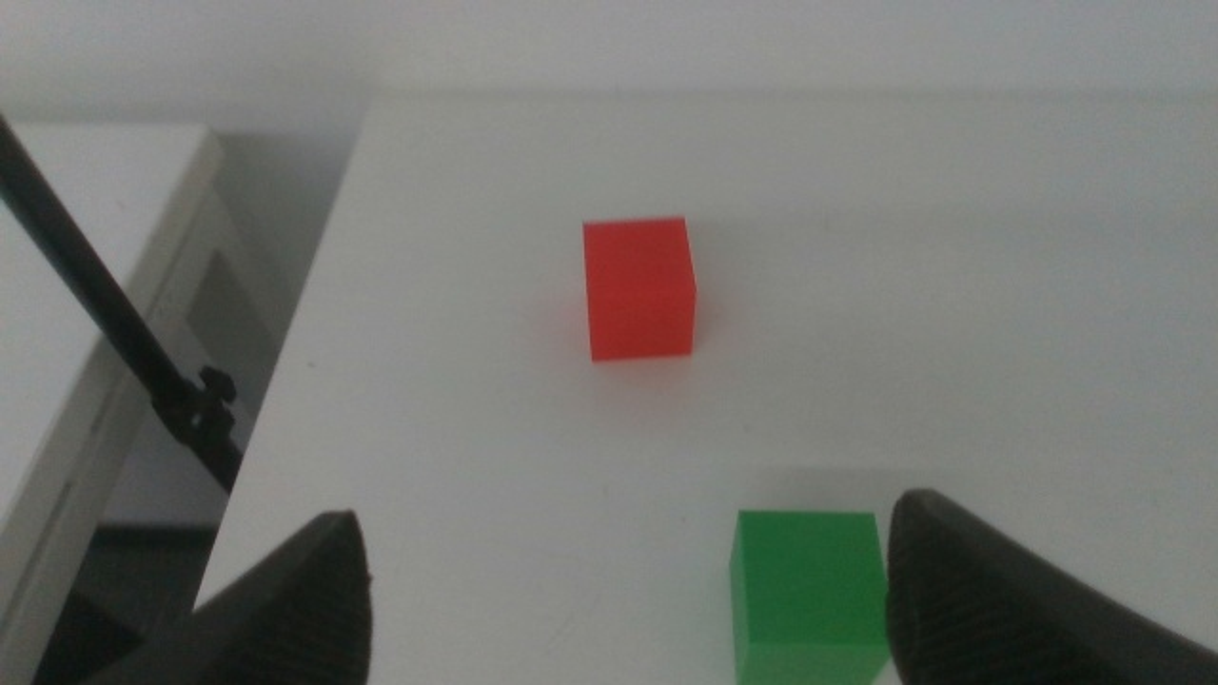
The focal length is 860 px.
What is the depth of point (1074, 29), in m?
0.518
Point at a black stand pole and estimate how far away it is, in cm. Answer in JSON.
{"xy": [193, 410], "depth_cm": 47.8}
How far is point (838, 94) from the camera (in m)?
0.569
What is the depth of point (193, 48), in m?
0.567
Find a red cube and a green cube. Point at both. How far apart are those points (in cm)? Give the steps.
Red cube: pixel (636, 248), depth ≈ 41.6 cm
Green cube: pixel (809, 583), depth ≈ 31.0 cm
Difference across the image ≈ 14.5 cm
Depth difference = 41.6 − 31.0 = 10.6 cm
Straight-line distance = √(difference across the image² + depth difference²) = √(14.5² + 10.6²) = 18.0 cm
